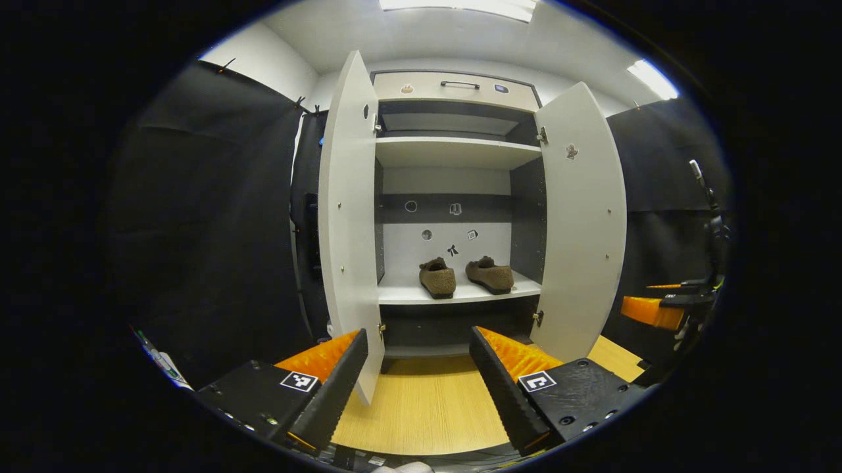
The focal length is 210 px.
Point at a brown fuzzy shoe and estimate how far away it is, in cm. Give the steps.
Location: (437, 276)
Endpoints: (423, 286), (454, 273)
Apparent span = sqrt((454 - 423)^2 + (286 - 273)^2) = 34 px
Actual span: about 8.7 cm
Depth = focal length * actual span / apparent span = 210 * 8.7 / 34 = 53.7 cm
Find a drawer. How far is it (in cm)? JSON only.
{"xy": [425, 89], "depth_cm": 44.9}
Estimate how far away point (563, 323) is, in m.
0.392
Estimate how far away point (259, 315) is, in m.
0.742
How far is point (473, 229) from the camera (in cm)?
75.5
